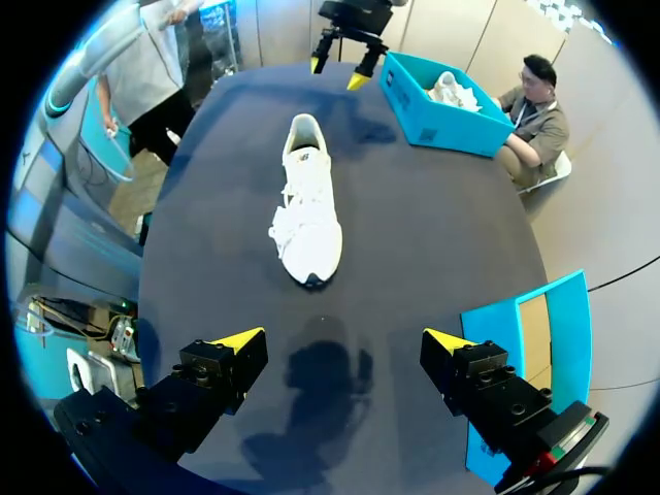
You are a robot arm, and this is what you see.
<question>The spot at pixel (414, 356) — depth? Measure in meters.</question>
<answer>About 0.317 m.</answer>
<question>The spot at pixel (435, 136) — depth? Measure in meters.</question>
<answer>About 0.450 m.</answer>
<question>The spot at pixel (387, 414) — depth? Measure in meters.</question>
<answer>About 0.280 m.</answer>
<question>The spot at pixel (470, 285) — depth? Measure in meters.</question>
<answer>About 0.368 m.</answer>
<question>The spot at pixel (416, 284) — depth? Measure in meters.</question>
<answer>About 0.360 m.</answer>
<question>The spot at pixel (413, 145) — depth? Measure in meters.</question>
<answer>About 0.480 m.</answer>
